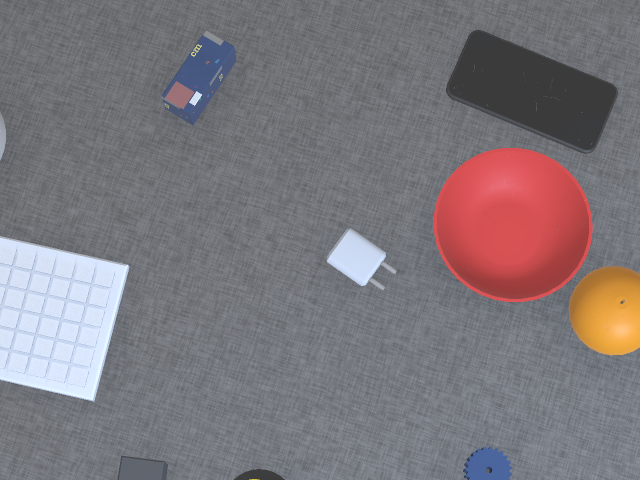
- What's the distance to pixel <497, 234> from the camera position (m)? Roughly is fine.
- About 1.4 meters from the camera.
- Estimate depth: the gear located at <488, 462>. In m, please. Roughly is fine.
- It's roughly 1.4 meters from the lens.
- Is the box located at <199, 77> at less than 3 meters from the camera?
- yes
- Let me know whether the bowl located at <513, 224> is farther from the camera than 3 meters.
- no
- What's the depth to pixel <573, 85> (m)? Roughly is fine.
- I'd estimate 1.5 meters.
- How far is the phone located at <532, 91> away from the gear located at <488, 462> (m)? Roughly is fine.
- Approximately 0.4 meters.
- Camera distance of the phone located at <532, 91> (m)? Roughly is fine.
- 1.5 meters from the camera.
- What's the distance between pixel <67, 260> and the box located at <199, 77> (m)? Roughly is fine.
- It's about 0.2 meters.
